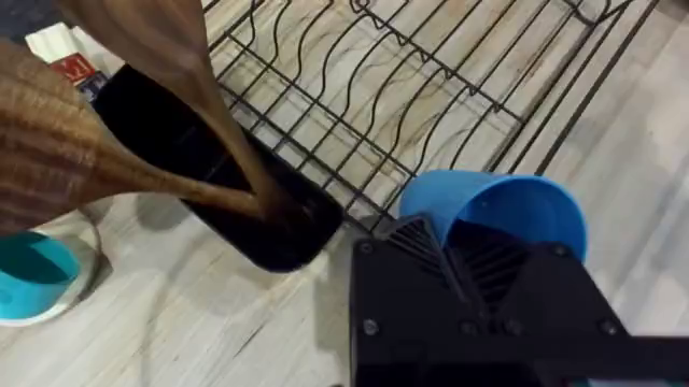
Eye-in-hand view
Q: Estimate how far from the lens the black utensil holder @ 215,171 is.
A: 31.6 cm
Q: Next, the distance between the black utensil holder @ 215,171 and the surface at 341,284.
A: 13.9 cm
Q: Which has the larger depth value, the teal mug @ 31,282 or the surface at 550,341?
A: the teal mug @ 31,282
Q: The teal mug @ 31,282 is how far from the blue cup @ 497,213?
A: 27.6 cm
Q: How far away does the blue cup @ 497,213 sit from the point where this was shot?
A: 21.3 cm
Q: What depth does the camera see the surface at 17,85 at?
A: 14.6 cm
